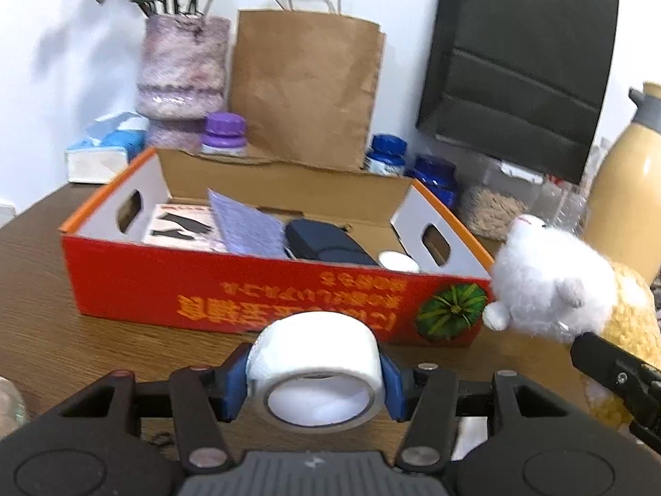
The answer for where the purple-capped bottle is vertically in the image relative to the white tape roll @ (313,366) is up.
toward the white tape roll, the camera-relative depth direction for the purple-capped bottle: closer
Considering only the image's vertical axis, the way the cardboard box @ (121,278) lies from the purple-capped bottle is down.
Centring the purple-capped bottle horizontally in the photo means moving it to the right.
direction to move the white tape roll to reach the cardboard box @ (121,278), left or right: left
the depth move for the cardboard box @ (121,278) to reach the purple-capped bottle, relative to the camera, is farther
